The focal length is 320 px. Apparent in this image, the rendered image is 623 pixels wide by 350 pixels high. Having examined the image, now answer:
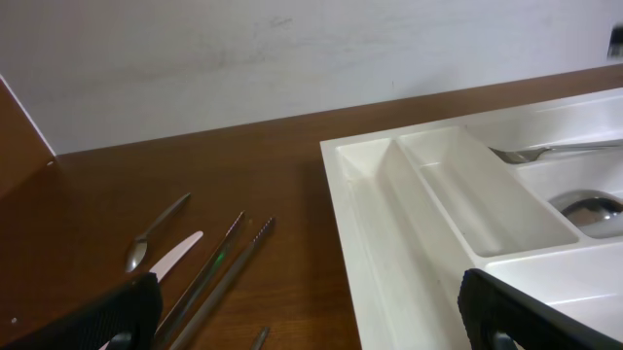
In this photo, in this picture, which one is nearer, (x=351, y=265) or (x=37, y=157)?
(x=351, y=265)

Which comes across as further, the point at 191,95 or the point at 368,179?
the point at 191,95

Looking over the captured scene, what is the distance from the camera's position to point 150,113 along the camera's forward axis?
23.92 inches

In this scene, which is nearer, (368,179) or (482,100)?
(368,179)

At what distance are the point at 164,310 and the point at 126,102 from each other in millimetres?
457

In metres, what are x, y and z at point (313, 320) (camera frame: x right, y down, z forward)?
(0.001, 0.121, 0.264)

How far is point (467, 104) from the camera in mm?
544

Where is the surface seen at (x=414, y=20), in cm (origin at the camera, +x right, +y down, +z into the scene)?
(17.3, -26.6, 53.7)

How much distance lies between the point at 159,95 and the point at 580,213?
0.648 m

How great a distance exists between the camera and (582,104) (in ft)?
1.283

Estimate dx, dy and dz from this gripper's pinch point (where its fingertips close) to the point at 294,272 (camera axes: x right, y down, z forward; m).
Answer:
(-0.017, 0.061, 0.213)

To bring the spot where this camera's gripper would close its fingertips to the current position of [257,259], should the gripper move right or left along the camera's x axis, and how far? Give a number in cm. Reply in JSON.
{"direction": "left", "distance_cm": 5.7}

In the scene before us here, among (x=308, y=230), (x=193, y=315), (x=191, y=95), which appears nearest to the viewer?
(x=193, y=315)

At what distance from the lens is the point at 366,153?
393 millimetres

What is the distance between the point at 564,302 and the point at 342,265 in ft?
0.584

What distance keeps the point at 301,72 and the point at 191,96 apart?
8.37 inches

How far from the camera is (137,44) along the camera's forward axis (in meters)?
0.544

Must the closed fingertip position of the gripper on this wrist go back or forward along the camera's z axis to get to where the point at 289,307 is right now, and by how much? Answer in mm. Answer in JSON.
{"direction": "forward", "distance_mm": 182}

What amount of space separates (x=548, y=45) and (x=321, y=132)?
440 mm

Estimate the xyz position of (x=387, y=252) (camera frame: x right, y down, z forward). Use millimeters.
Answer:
(74, 76, 313)

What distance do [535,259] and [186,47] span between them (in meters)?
0.576

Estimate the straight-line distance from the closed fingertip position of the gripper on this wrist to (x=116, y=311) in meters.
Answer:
0.050

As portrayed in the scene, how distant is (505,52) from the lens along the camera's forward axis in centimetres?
56.8

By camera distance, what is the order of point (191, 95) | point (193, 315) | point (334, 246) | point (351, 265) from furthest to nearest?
point (191, 95) > point (334, 246) > point (193, 315) > point (351, 265)

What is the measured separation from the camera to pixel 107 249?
0.382m

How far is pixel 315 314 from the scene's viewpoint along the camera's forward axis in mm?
268

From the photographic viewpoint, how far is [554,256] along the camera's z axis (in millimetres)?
225
